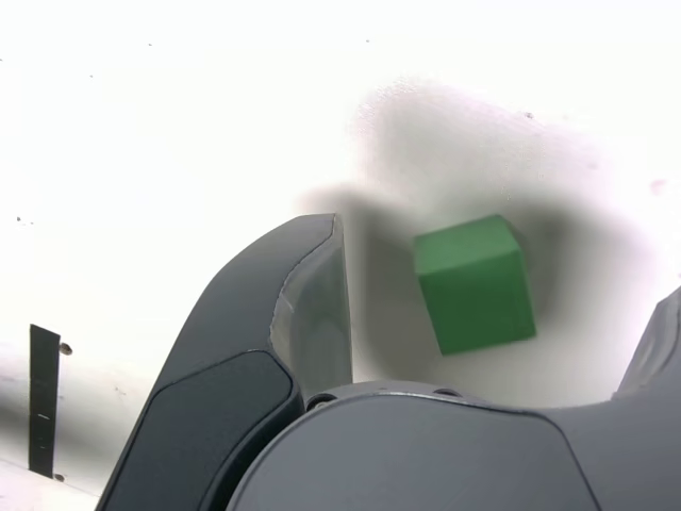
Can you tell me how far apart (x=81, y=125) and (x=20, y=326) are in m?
0.14

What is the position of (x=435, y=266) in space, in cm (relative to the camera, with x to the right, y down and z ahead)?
(3.9, 0.4, 16.4)

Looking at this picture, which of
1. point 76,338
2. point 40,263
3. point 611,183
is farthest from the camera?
point 76,338

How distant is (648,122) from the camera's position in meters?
0.16

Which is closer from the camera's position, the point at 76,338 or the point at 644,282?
the point at 644,282

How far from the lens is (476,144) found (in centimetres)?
17.4

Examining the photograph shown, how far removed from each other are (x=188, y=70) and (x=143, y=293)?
0.12 meters

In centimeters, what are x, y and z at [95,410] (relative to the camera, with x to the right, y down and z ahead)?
(-16.5, 10.5, 28.1)

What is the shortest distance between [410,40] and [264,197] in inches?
3.62

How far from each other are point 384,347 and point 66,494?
299 mm

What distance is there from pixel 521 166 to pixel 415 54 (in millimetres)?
64

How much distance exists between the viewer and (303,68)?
171mm

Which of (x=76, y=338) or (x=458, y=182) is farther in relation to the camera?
(x=76, y=338)

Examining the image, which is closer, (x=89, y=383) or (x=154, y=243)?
(x=154, y=243)

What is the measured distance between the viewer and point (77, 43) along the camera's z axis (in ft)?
0.59

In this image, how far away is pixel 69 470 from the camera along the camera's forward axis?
0.31 m

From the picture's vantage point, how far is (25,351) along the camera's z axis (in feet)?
0.88

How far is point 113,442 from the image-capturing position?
0.29 m

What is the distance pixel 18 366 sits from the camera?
0.27m

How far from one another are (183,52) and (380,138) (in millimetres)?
92

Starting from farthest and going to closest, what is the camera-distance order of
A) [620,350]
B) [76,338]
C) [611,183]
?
[76,338] > [620,350] > [611,183]

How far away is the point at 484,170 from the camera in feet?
0.58

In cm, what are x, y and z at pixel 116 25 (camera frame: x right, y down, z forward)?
(-9.4, -9.8, 17.5)
